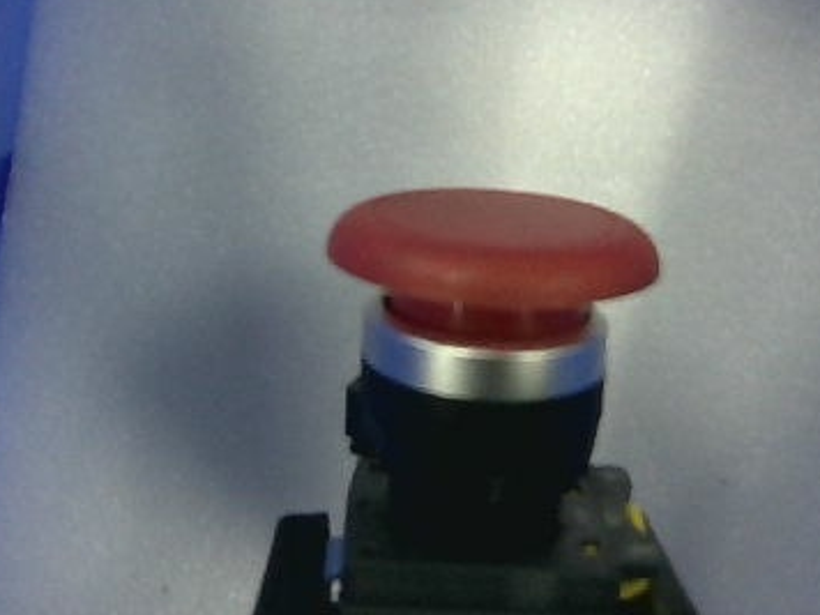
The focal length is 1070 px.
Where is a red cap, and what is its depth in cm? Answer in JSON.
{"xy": [471, 266], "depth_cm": 12.4}
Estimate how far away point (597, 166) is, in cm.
16.8
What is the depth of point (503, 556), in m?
0.125
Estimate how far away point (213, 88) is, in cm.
16.7
